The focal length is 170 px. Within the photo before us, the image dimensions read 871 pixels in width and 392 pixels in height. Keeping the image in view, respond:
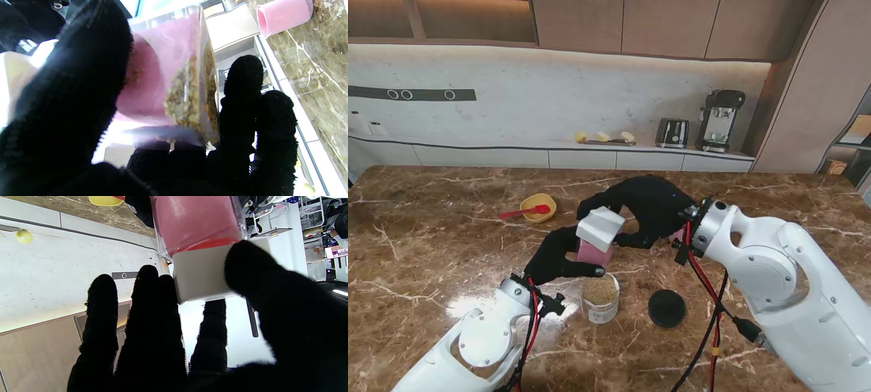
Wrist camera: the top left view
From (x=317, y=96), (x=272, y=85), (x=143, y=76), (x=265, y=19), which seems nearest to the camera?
(x=143, y=76)

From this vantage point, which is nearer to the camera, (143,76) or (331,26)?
(143,76)

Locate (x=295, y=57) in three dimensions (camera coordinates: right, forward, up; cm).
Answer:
(30.8, 41.7, 10.3)

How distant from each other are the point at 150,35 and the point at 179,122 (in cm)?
4.9

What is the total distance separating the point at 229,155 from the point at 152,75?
0.220 feet

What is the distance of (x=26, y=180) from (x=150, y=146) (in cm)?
6.1

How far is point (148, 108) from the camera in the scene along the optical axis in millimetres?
81

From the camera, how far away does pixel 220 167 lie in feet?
0.318

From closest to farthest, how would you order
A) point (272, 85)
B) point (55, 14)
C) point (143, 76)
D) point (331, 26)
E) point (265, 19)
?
point (143, 76) < point (55, 14) < point (331, 26) < point (265, 19) < point (272, 85)

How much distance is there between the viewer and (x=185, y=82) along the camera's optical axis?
3.09 inches

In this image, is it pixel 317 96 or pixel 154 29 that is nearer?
pixel 154 29

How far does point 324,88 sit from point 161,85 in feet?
1.312

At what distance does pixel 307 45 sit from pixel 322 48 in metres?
0.059

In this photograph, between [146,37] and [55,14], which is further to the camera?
[55,14]

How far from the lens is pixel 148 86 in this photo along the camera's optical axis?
82 mm

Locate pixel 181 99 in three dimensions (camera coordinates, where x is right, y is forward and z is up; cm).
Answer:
(0.4, 7.7, -0.1)

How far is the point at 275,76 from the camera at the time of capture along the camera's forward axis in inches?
26.61

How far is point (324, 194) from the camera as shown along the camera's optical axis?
1.415 ft

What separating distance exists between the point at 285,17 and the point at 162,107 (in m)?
0.331

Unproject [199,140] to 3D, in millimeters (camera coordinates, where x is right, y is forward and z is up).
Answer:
(13, 84, -22)

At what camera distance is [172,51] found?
0.276ft

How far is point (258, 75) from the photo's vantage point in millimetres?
97

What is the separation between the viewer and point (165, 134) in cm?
8.6
